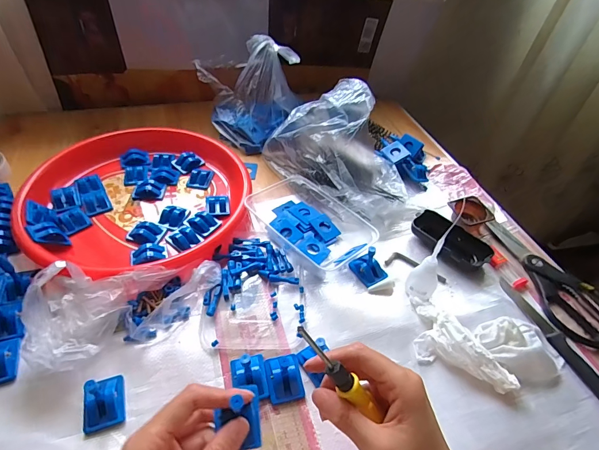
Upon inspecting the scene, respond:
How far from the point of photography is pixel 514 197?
1.38 m

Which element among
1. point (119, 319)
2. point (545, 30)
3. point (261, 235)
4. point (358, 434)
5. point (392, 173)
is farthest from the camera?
point (545, 30)

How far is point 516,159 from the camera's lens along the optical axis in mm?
1176

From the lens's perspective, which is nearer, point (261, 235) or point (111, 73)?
point (261, 235)

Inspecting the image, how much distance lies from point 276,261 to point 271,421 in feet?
0.62

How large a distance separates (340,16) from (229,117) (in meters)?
0.34

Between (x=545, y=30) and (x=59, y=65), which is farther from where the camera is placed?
(x=545, y=30)

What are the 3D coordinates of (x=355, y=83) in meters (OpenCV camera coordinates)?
(0.087, -0.218, 0.554)

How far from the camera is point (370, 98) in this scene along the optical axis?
0.53 meters

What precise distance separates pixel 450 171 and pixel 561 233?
3.774 feet

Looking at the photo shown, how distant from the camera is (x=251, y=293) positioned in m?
0.44

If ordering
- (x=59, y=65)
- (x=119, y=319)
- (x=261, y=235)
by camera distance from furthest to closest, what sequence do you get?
(x=59, y=65) > (x=261, y=235) > (x=119, y=319)

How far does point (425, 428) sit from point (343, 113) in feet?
1.40

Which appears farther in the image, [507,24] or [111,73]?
[507,24]

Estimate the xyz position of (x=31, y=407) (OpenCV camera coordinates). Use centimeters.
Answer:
(-24.8, 16.9, 33.9)

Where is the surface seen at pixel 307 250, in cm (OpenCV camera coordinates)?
(1.1, 3.4, 49.0)

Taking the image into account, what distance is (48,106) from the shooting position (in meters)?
0.69

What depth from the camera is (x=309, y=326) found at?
1.362ft

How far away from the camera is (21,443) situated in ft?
1.04

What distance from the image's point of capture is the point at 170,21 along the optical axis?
0.68 metres

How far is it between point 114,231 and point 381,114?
1.989 feet

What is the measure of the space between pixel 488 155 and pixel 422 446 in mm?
1149

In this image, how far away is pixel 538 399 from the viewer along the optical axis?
0.38 meters
